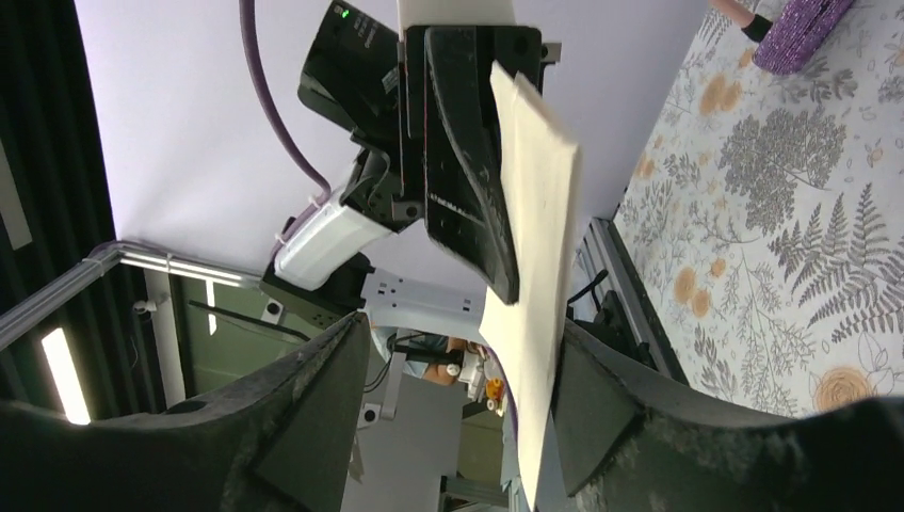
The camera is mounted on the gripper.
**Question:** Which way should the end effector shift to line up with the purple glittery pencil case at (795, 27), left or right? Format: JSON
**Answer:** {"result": "right"}

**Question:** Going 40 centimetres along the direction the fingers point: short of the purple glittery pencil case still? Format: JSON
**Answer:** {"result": false}

